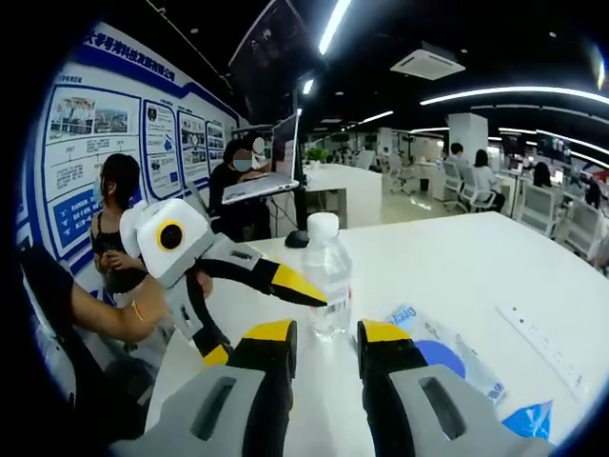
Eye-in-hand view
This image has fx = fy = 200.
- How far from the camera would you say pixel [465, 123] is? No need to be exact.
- 385 centimeters.
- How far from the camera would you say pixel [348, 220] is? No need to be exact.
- 214 centimeters.
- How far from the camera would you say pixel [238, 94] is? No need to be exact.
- 348 centimeters.
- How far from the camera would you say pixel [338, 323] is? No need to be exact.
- 24 centimeters.
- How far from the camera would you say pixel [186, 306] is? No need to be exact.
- 14 centimeters.
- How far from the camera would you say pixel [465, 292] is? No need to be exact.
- 31 centimeters.
